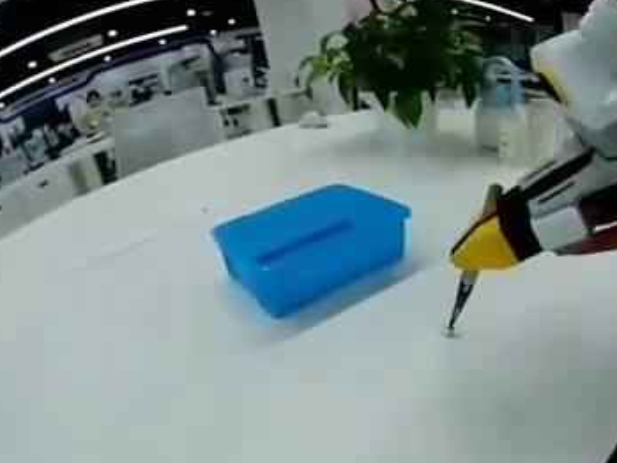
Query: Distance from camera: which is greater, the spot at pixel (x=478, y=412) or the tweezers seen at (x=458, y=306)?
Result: The tweezers seen at (x=458, y=306)
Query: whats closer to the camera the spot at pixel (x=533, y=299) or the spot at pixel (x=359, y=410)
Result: The spot at pixel (x=359, y=410)
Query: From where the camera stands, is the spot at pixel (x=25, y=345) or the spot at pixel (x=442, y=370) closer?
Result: The spot at pixel (x=442, y=370)
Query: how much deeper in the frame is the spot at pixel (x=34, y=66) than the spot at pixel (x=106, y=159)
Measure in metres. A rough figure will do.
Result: 0.63 m
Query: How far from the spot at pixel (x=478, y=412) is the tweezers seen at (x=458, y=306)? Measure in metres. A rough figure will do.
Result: 0.08 m
